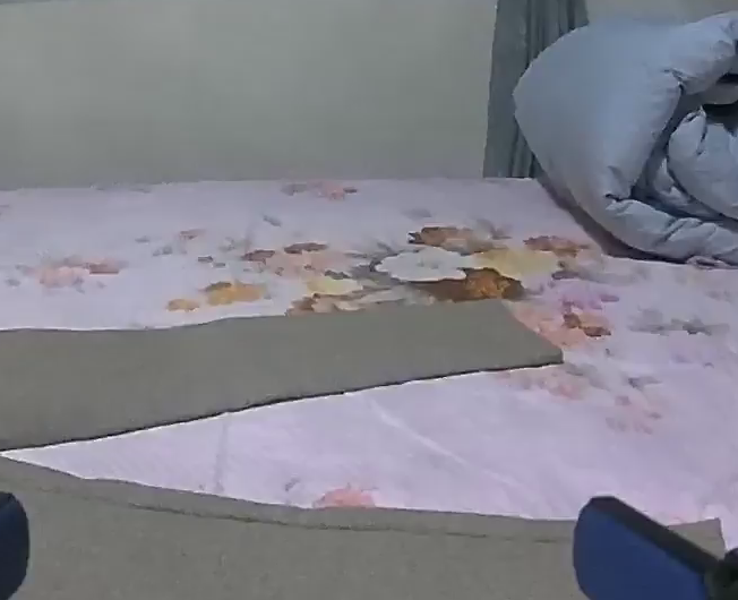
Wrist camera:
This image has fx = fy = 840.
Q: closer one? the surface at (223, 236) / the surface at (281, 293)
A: the surface at (281, 293)
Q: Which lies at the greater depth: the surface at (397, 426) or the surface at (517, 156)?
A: the surface at (517, 156)
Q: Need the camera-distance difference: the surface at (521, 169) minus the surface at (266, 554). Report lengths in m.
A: 1.460 m
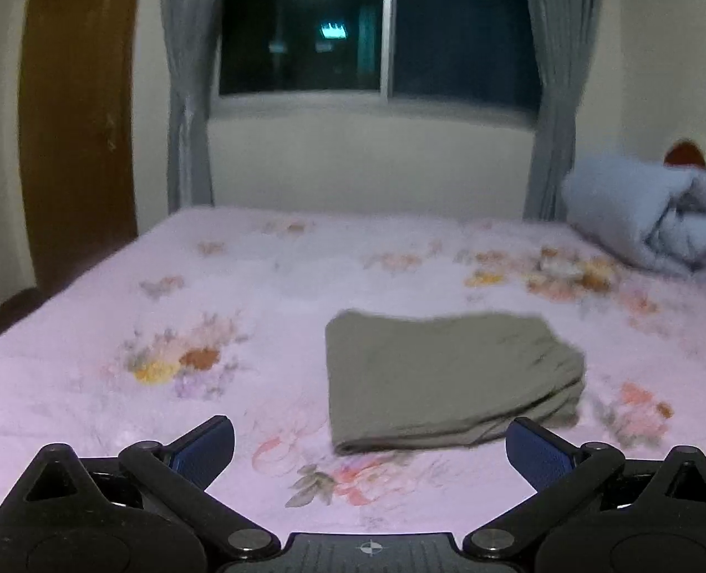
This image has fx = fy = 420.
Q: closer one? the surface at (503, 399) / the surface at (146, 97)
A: the surface at (503, 399)
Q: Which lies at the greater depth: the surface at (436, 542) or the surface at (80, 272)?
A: the surface at (80, 272)
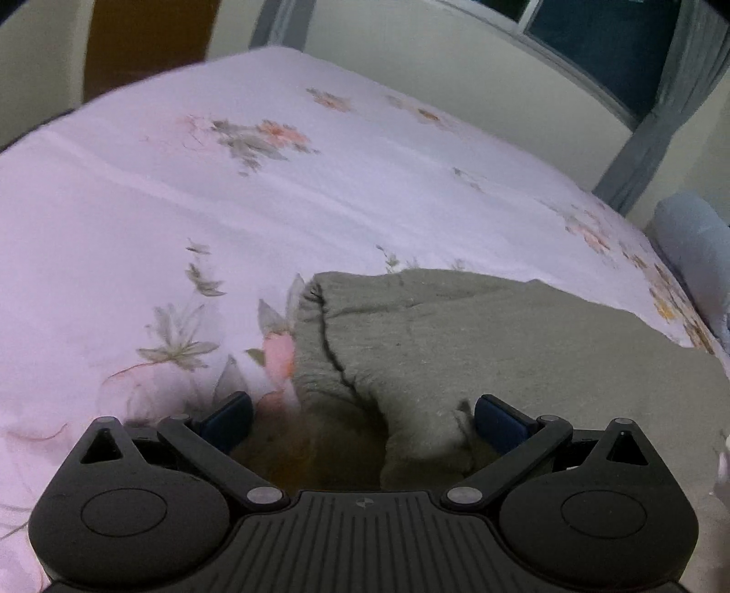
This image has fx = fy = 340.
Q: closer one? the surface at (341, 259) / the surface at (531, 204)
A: the surface at (341, 259)
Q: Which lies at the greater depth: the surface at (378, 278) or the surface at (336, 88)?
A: the surface at (336, 88)
